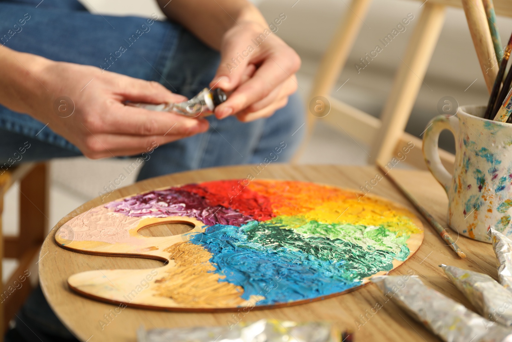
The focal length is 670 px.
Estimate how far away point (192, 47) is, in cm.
76.2
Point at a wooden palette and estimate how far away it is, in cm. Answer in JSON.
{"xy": [242, 246], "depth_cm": 49.3}
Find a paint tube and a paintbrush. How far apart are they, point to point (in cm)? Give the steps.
Paint tube: pixel (191, 105), depth ≈ 59.4 cm
Paintbrush: pixel (426, 216), depth ≈ 56.7 cm
Difference in the image plane ≈ 22.5 cm
Depth difference = 59.4 − 56.7 = 2.7 cm
Total distance = √(difference in the image plane² + depth difference²) = √(22.5² + 2.7²) = 22.7 cm
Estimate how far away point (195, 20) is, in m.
0.758
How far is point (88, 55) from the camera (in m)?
0.718
